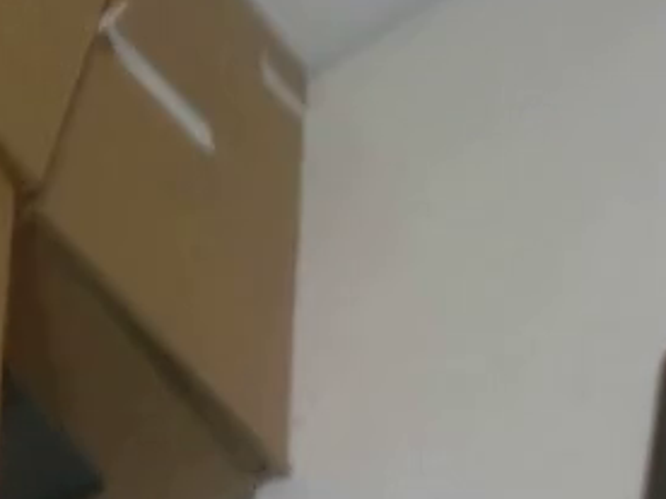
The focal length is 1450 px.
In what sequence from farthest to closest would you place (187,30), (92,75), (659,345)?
(187,30) > (92,75) > (659,345)

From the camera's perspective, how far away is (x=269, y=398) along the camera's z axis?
0.55 metres

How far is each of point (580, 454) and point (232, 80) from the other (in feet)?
1.08

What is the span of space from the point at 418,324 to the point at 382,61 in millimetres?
269

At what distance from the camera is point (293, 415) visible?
1.843 feet

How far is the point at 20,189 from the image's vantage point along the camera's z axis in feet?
1.54

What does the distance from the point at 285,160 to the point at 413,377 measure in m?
0.22

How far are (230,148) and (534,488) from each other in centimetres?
26.5

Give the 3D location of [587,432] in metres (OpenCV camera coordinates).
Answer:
(0.077, 0.056, 0.456)

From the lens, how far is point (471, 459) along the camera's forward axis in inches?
18.85

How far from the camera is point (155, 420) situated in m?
0.51

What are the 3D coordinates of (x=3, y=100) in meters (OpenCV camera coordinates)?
(-0.109, -0.050, 0.474)

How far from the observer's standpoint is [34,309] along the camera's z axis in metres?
0.49

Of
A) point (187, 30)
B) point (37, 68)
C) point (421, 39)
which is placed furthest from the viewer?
point (421, 39)

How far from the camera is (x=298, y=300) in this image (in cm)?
63.3

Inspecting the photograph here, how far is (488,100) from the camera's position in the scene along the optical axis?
67.9 centimetres

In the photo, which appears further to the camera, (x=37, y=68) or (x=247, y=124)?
(x=247, y=124)

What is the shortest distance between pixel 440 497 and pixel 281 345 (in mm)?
135

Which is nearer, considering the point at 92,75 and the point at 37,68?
the point at 37,68

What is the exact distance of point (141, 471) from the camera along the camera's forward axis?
0.52m

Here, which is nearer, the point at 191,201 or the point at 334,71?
the point at 191,201

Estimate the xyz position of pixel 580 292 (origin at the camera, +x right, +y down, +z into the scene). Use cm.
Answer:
(8.5, 1.5, 51.6)

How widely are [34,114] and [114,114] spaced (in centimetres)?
7.1
